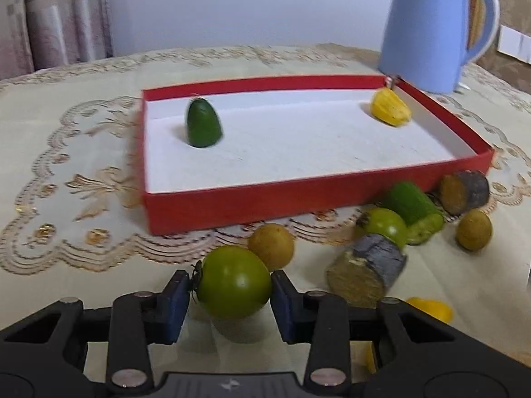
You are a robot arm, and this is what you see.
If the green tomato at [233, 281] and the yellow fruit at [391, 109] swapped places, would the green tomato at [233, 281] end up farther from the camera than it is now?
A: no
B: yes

B

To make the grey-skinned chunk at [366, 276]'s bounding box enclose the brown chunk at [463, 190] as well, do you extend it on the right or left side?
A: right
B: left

A

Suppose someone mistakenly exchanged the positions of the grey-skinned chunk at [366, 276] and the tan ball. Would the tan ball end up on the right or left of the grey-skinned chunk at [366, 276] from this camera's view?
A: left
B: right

B

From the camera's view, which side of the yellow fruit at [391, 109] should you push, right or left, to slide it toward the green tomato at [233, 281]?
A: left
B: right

B

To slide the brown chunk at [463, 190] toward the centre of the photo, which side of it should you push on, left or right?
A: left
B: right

B

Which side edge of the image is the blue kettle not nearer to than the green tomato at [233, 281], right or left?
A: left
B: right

A

